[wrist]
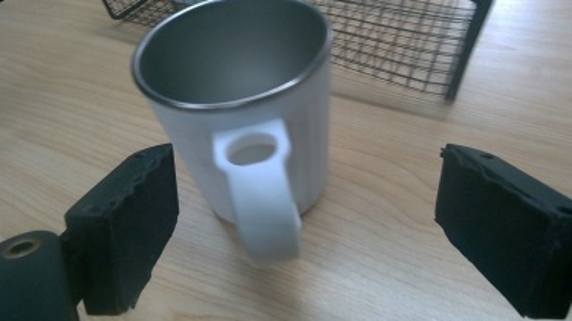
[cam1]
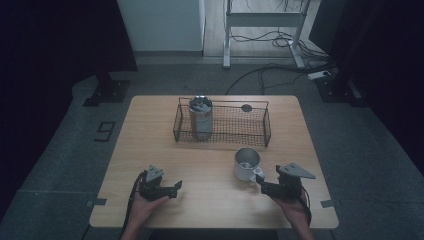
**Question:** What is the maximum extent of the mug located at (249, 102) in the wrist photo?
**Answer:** 12 cm

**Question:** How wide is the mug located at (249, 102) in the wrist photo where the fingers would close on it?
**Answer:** 7 cm

